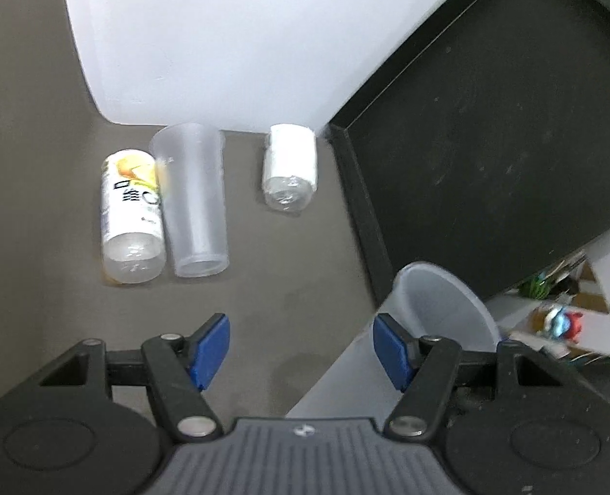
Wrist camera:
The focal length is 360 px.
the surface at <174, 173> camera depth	33.5 centimetres
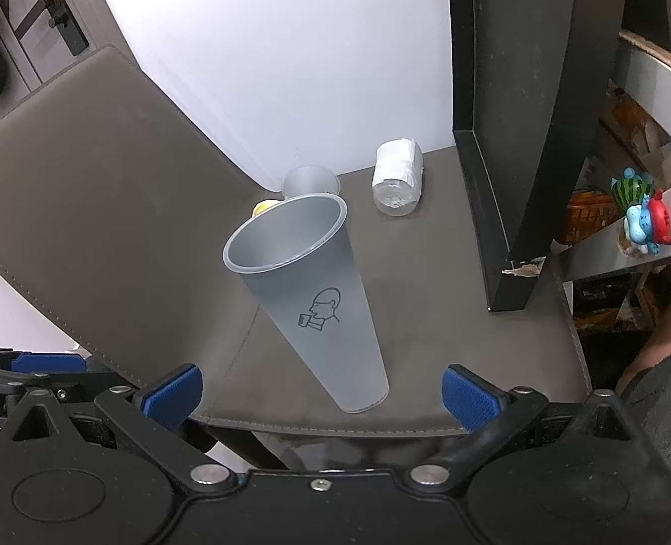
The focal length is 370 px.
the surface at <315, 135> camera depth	53.1 centimetres
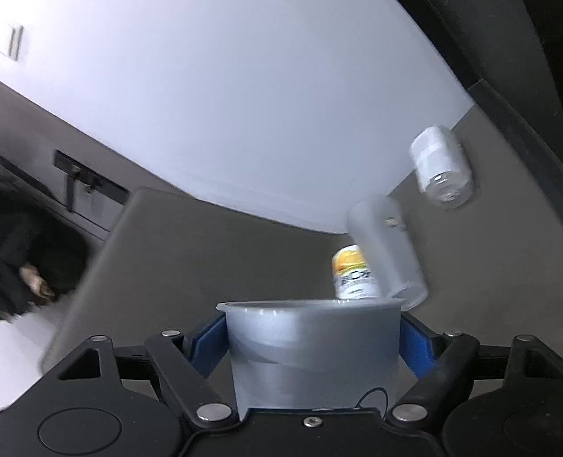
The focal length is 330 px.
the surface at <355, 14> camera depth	35.3 centimetres
